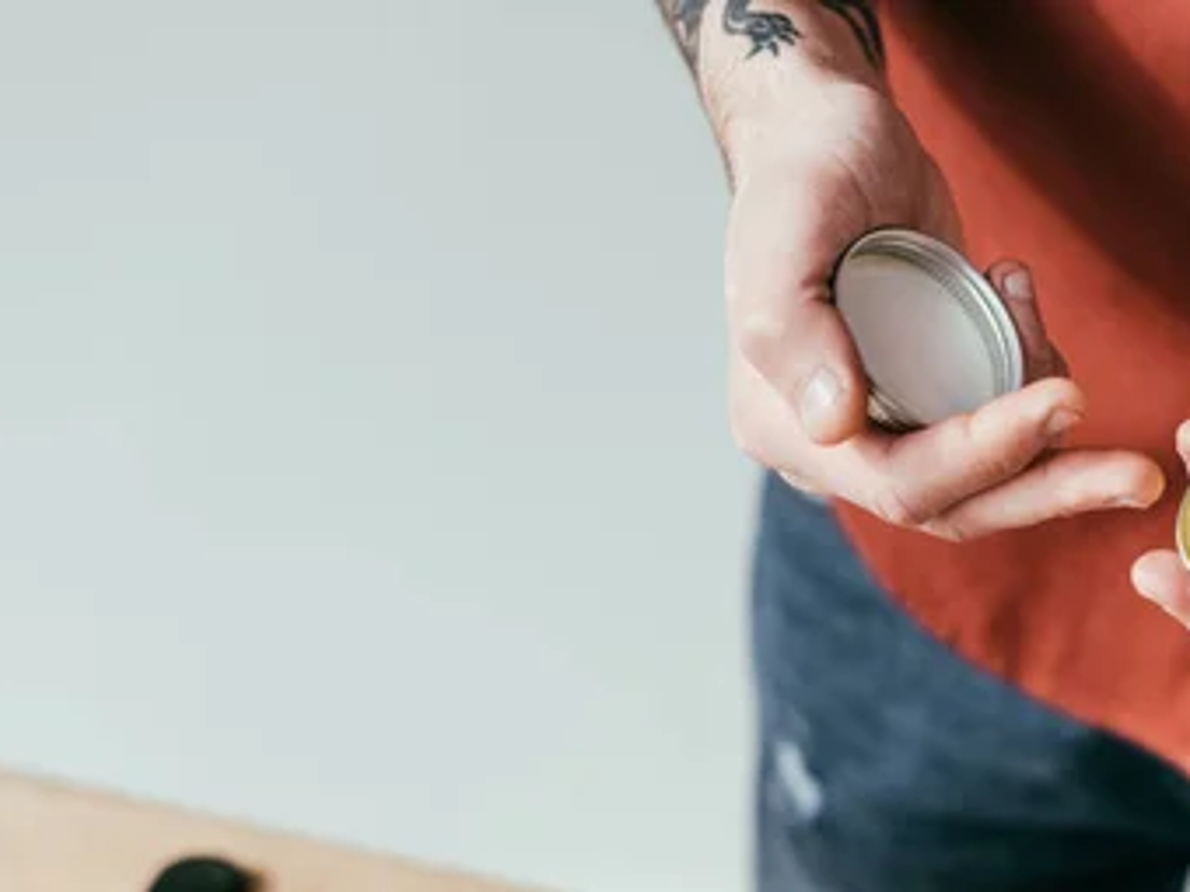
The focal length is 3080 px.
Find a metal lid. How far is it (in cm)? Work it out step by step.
Pixel: (925, 330)
Endpoints: (866, 236), (978, 407)
Size in pixels = sqrt((978 - 866)^2 + (407 - 236)^2) = 204 px
Actual size: about 6.1 cm
Distance from the camera = focal length * actual size / size in pixels = 3080 * 6.1 / 204 = 92.1 cm
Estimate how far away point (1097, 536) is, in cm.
103.5
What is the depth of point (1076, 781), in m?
1.081
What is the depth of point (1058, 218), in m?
0.994
